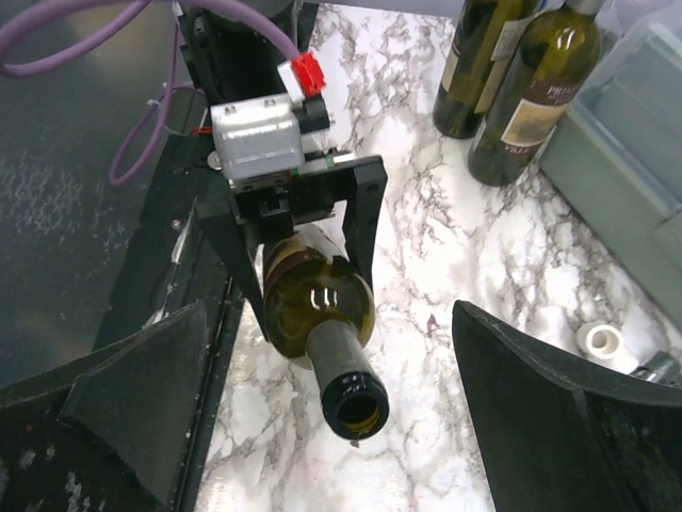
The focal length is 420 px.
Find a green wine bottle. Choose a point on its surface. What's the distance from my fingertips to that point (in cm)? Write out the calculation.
Where the fingertips would meet: pixel (327, 314), depth: about 14.9 cm
Green wine bottle: pixel (559, 45), depth: about 36.3 cm
Forward = object depth - fingertip depth = 36.3 - 14.9 = 21.4 cm
Right of the fingertips: about 19.5 cm
Down from the fingertips: about -20.7 cm
Straight-line distance = sqrt(forward^2 + right^2 + down^2) = sqrt(21.4^2 + 19.5^2 + (-20.7)^2) = 35.6 cm
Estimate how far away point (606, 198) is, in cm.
46.0
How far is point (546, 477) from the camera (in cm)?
7.9
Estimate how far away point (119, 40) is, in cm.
63.3
